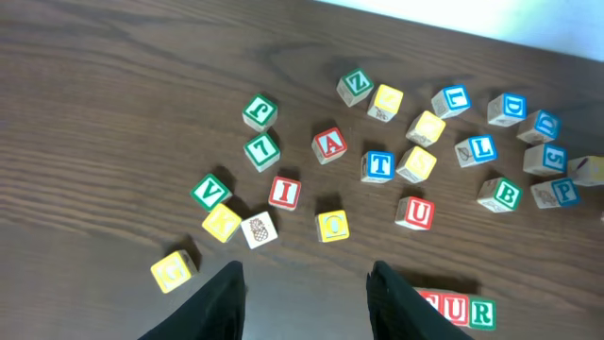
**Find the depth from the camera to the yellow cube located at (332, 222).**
Approximately 329 mm

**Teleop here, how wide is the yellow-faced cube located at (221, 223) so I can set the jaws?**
Approximately 31 mm

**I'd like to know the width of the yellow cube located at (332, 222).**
Approximately 33 mm

